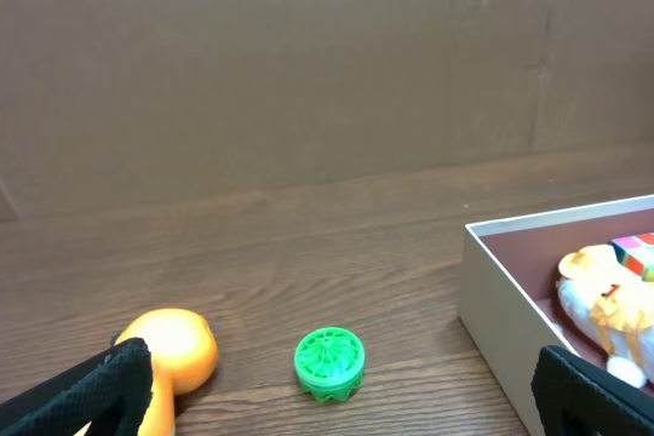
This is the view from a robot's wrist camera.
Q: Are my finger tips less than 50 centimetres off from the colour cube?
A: Yes.
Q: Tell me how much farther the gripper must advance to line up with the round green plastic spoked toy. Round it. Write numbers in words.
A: Fourteen centimetres.
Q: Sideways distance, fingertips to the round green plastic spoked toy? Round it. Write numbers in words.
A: Left one centimetre.
